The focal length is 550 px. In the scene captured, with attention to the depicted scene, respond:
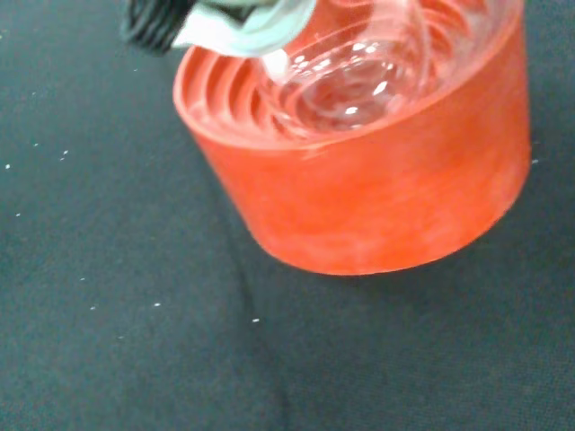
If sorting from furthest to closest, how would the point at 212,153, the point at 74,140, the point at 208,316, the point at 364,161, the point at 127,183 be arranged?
the point at 74,140, the point at 127,183, the point at 208,316, the point at 212,153, the point at 364,161

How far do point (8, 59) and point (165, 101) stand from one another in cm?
14.7

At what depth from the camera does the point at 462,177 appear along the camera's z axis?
0.439ft

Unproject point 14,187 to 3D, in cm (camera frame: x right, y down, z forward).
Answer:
(-12.0, -1.3, 24.1)

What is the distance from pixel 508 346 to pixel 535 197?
0.047 m

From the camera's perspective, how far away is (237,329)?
15.8 centimetres

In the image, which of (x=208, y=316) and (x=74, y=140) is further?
(x=74, y=140)

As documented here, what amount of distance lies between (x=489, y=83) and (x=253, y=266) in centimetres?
8.6

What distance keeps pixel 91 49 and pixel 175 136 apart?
116 millimetres

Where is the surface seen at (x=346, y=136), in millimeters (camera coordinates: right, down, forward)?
(12, -17, 118)

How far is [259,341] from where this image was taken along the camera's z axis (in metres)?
0.153

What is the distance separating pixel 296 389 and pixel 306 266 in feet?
0.118

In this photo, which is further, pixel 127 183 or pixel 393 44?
pixel 127 183

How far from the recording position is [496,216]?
15.1 centimetres

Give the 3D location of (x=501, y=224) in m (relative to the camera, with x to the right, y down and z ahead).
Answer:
(0.059, 0.002, 0.153)

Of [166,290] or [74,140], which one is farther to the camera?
[74,140]

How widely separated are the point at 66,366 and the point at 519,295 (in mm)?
131

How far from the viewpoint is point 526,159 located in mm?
157

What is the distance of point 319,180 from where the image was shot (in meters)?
0.128

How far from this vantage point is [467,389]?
128mm

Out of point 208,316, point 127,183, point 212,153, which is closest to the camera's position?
point 212,153

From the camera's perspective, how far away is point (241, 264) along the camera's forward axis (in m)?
0.173

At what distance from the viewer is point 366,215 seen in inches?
5.33
